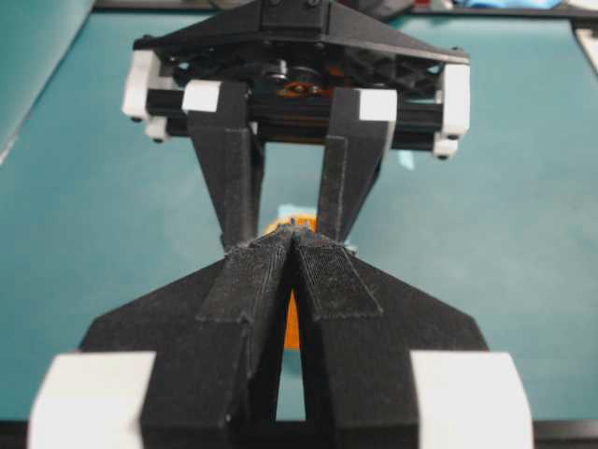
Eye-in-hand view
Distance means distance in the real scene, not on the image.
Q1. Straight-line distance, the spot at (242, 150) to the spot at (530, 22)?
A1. 28.2 in

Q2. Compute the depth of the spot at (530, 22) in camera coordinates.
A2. 31.2 in

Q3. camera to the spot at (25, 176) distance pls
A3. 21.6 in

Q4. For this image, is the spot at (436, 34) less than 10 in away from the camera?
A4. no

